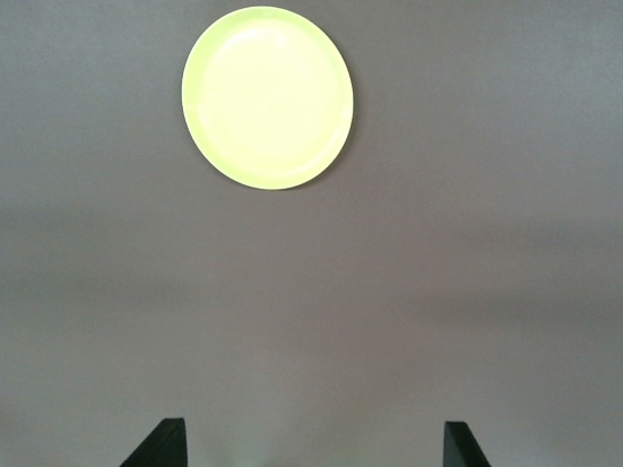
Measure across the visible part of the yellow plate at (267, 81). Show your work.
Actual size ≈ 18.5 cm
Edge pixels: (182, 98), (352, 98)
Size in pixels = 352 - 182 = 170 px
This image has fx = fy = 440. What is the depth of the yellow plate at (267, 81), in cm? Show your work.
Depth = focal length × actual size / size in pixels = 440 × 18.5 / 170 = 47.9 cm
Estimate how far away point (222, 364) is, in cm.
60.3
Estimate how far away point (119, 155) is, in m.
0.507
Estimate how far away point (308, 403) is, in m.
0.625
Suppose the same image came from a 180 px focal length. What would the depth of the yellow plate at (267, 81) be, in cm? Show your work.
Depth = focal length × actual size / size in pixels = 180 × 18.5 / 170 = 19.6 cm
